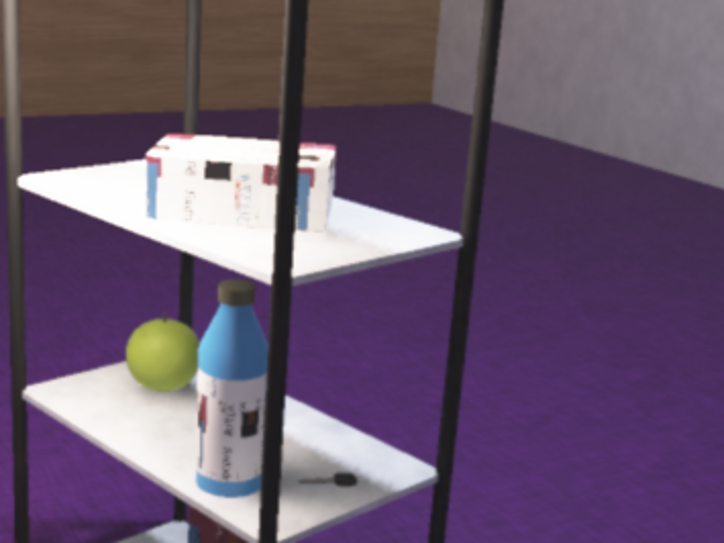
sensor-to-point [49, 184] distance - 106 centimetres
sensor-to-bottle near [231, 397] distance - 94 centimetres
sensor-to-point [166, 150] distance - 97 centimetres
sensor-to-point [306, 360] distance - 190 centimetres
